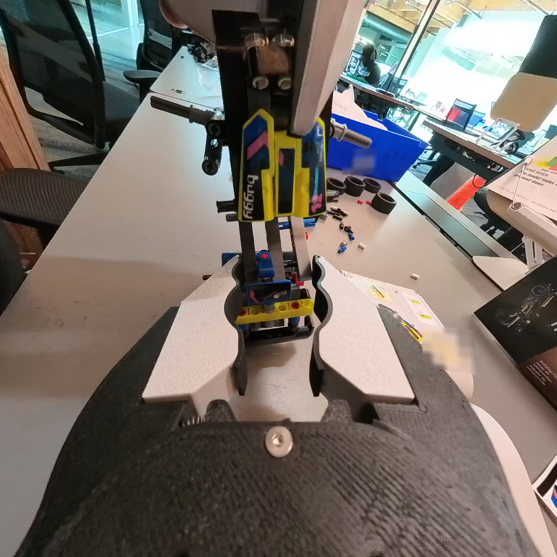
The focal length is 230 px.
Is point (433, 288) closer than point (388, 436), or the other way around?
point (388, 436)

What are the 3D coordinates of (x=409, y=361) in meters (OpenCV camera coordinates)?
(0.040, 0.025, 0.071)

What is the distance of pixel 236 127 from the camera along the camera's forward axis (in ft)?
0.293

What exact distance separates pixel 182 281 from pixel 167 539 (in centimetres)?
19.1

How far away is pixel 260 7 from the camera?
0.072m

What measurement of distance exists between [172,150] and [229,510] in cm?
45.4

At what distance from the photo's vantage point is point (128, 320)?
0.570 feet

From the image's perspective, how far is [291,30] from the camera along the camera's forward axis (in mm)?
71

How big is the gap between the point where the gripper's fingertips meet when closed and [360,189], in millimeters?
385

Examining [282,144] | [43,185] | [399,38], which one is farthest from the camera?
[399,38]

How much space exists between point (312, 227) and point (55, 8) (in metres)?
1.210

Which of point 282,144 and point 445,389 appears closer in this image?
point 445,389

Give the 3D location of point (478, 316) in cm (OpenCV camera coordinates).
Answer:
(25.3, 4.7, 29.5)

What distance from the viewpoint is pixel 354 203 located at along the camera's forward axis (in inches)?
17.64

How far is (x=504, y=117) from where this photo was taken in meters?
1.470

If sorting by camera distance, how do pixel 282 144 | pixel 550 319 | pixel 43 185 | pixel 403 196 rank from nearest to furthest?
pixel 282 144 → pixel 550 319 → pixel 43 185 → pixel 403 196

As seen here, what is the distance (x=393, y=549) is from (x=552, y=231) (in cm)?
42.2

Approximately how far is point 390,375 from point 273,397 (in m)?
0.119

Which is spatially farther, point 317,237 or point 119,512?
point 317,237

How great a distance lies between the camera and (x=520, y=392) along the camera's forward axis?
233mm

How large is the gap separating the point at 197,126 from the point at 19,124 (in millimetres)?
523

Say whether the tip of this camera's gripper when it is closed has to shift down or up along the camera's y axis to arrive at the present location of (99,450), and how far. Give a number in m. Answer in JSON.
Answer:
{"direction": "down", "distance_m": 0.052}

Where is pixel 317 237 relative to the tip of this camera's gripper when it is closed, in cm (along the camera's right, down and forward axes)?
(5.5, -4.4, 17.6)

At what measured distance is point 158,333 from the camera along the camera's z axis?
80 mm

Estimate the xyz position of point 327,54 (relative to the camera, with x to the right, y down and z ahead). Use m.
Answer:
(0.013, -0.058, 0.061)

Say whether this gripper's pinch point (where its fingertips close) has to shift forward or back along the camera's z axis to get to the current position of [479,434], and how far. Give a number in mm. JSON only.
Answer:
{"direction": "back", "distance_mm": 98}

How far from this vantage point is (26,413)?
12.4 centimetres
